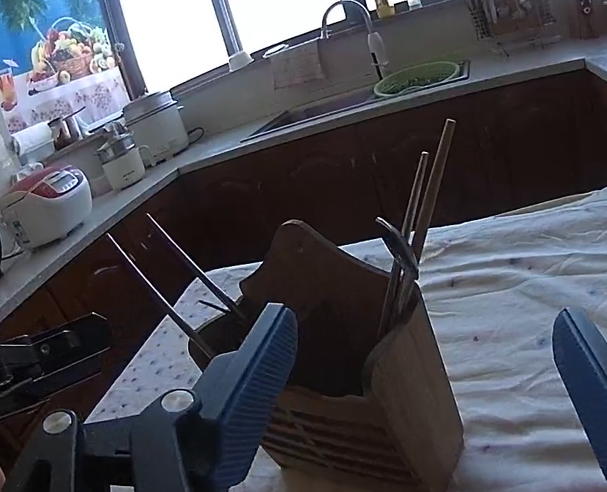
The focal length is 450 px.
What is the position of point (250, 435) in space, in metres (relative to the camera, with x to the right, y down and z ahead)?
(-0.013, 0.040, 0.089)

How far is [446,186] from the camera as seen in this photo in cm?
132.5

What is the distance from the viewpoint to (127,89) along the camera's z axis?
2337 mm

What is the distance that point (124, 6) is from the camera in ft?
7.218

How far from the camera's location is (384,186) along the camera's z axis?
1.395 meters

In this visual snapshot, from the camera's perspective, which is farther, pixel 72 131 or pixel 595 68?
pixel 72 131

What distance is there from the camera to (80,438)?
7.7 cm

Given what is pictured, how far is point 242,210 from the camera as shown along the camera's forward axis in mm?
1625

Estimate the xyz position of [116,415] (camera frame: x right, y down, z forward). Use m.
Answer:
(-0.234, 0.204, 0.486)

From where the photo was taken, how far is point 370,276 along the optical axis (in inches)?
10.03

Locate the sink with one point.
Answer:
[352,101]

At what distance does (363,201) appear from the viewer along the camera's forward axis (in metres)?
1.445

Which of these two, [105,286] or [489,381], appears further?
[105,286]

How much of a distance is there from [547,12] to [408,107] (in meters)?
0.654

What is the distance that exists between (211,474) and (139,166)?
179.2cm

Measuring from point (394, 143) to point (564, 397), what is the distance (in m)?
1.121

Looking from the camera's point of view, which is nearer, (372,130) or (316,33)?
(372,130)

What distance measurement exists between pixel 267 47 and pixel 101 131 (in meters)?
0.899
